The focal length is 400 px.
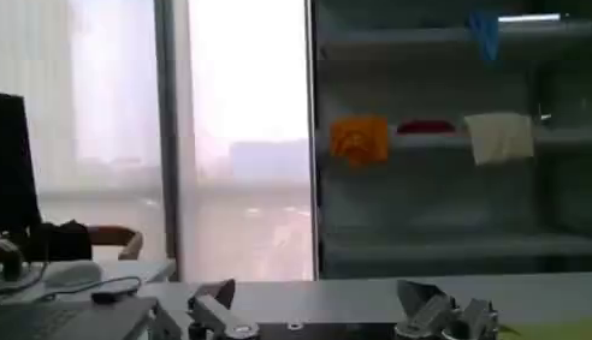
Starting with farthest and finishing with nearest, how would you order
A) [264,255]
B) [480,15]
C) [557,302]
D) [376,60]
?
1. [264,255]
2. [376,60]
3. [480,15]
4. [557,302]

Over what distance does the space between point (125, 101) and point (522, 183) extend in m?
1.830

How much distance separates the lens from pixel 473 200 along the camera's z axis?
1.626 m

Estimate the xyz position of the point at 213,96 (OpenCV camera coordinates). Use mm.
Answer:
(-391, -345, 1897)

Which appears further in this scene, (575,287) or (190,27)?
(190,27)

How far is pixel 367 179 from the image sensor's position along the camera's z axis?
163.9cm

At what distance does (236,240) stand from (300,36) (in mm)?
997

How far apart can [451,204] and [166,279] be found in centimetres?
120.2

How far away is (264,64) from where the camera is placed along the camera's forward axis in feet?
6.128

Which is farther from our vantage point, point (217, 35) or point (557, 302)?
point (217, 35)

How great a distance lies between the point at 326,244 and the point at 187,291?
0.729 m

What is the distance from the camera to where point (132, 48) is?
6.358 feet

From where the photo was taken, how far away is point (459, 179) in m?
1.627

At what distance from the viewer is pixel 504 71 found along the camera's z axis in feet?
5.390

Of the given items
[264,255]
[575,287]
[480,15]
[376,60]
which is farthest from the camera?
[264,255]

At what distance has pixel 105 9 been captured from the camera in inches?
76.41

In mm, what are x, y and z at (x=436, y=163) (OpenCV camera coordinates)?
(572, -23, 1628)

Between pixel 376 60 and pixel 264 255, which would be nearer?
pixel 376 60

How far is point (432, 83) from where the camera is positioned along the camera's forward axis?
5.446ft

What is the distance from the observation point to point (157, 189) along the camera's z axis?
194.1 centimetres

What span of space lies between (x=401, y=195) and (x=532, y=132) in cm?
53.3

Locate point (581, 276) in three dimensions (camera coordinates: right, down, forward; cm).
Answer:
(51.3, 19.3, 70.3)

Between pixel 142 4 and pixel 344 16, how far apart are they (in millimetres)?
983
